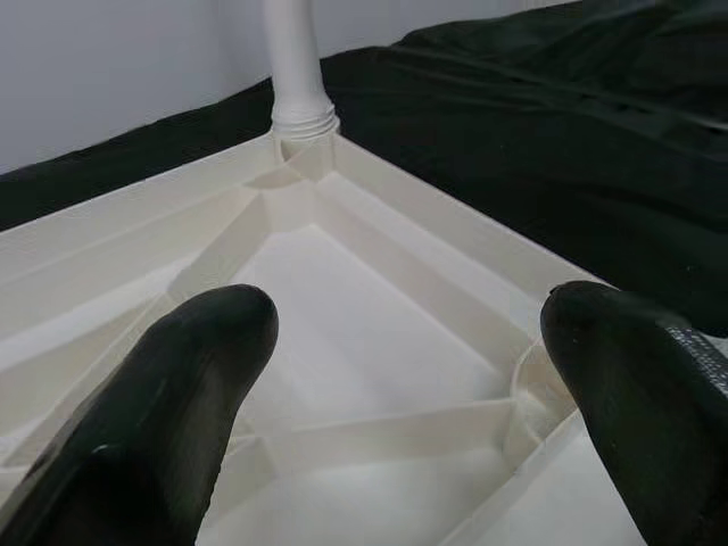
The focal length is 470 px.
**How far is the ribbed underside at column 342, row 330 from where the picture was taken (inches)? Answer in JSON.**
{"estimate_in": 10.4}

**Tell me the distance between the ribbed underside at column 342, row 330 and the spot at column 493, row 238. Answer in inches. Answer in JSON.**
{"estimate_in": 3.8}

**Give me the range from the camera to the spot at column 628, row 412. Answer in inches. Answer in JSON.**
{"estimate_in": 2.9}

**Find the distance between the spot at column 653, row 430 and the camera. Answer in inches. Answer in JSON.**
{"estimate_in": 2.8}

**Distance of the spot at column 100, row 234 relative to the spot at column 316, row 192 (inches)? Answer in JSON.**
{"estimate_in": 5.6}

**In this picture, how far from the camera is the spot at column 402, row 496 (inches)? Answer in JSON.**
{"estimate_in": 7.2}

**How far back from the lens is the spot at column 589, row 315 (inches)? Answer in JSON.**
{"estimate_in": 3.2}

